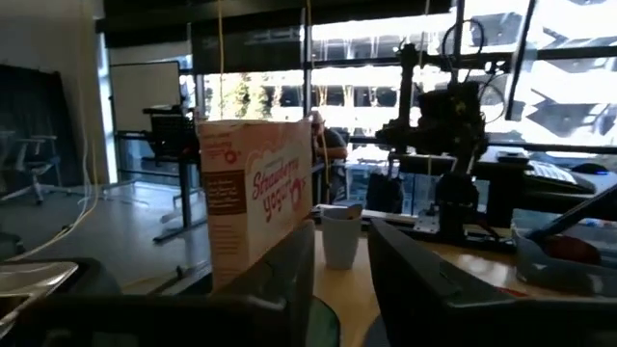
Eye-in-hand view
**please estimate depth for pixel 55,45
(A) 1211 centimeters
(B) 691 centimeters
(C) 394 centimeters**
(C) 394 centimeters

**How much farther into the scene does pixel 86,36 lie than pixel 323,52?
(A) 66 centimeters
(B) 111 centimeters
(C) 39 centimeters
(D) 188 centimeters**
(A) 66 centimeters

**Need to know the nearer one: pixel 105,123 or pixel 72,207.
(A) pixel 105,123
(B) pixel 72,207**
(B) pixel 72,207

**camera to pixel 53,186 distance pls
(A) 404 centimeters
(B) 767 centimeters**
(A) 404 centimeters

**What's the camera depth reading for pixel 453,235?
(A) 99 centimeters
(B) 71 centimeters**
(B) 71 centimeters

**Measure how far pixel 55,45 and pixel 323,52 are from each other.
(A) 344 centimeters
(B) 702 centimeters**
(A) 344 centimeters

